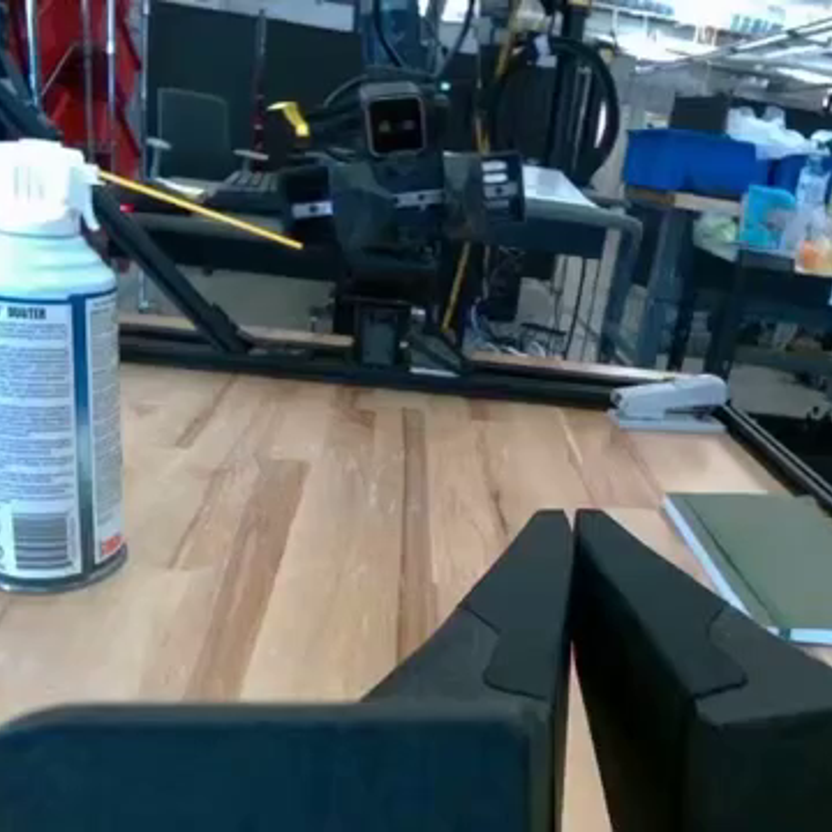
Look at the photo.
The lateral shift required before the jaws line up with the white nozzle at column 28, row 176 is 22 cm to the left.
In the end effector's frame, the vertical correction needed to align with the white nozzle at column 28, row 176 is 4 cm up.
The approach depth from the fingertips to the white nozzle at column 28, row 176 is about 25 cm.
